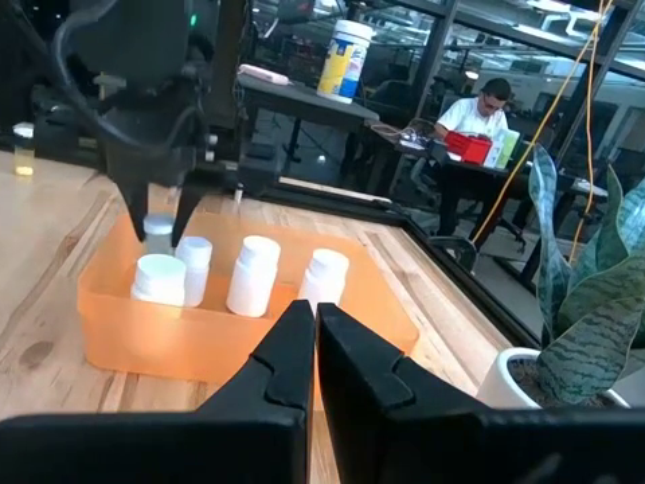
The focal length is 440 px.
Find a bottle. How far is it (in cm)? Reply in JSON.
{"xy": [257, 266], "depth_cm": 40.1}
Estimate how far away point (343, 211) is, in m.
0.785
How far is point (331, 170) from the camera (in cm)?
341.8
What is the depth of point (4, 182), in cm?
56.8
